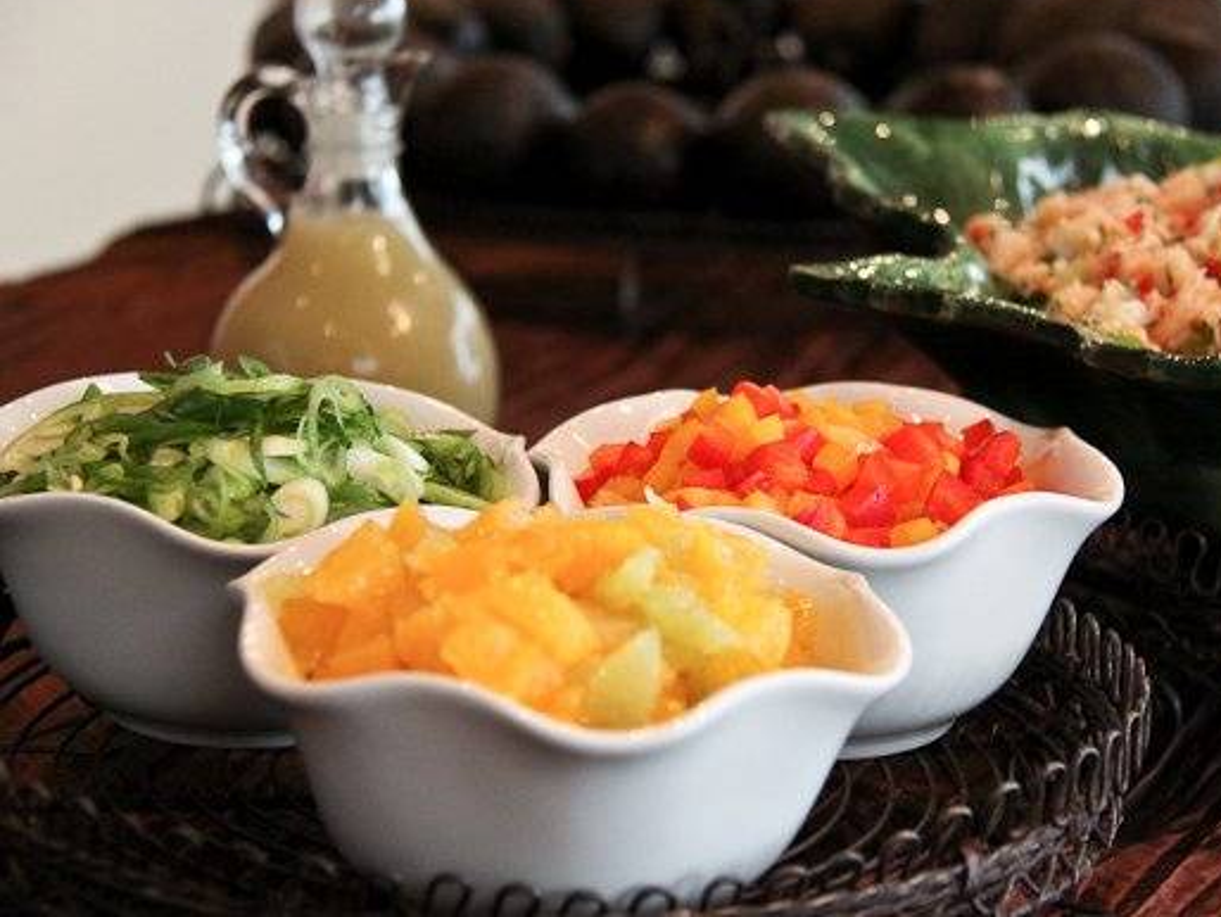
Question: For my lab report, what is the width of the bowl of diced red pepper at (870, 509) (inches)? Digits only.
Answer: 4.2

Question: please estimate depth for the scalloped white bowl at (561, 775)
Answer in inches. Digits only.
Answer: 24.0

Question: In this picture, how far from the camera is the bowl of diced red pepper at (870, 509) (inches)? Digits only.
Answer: 28.4

